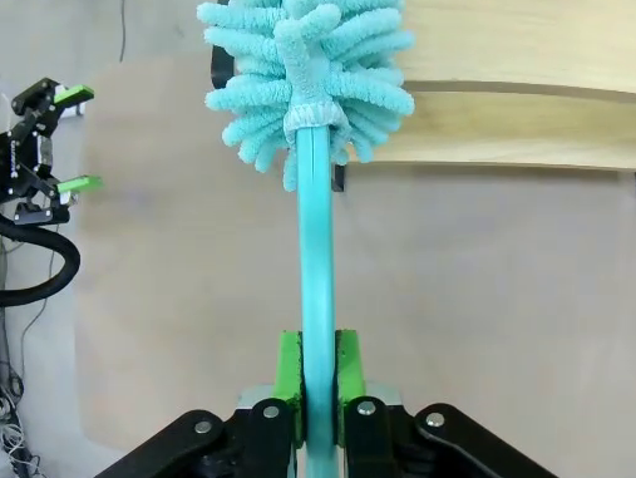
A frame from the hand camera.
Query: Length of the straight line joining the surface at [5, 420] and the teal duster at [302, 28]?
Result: around 241.1 centimeters
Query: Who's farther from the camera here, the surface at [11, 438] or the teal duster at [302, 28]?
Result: the surface at [11, 438]
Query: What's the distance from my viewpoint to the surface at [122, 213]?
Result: around 63.9 centimeters
